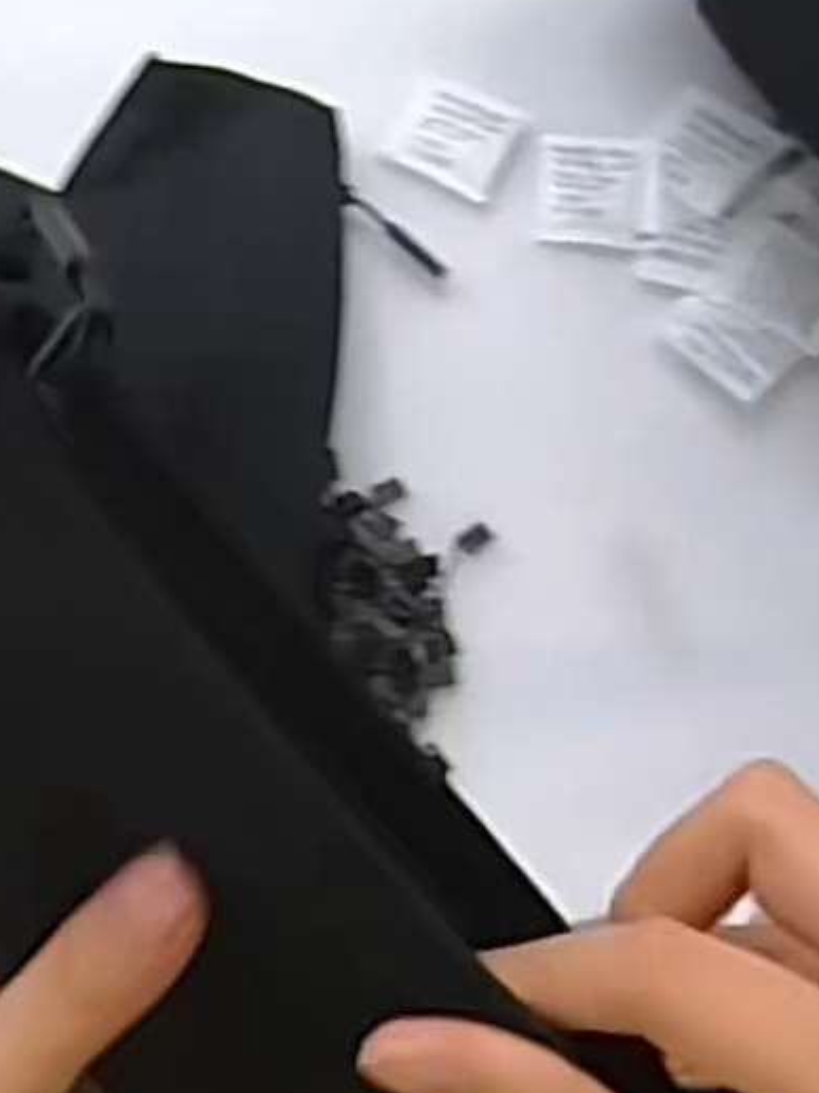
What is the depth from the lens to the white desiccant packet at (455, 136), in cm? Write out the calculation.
Opposite edges: (402, 110), (509, 165)
Real size parallel to the image plane ≈ 3.9 cm
Apparent size = √((509 - 402)² + (165 - 110)²) = 120 px
Focal length ≈ 1510 px
Depth = focal length × real size / apparent size = 1510 × 3.9 / 120 = 49.1 cm
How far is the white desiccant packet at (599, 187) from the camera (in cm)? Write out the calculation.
Opposite edges: (536, 194), (660, 194)
Real size parallel to the image plane ≈ 4.0 cm
Apparent size = 660 - 536 = 124 px
Depth = focal length × real size / apparent size = 1510 × 4.0 / 124 = 48.7 cm
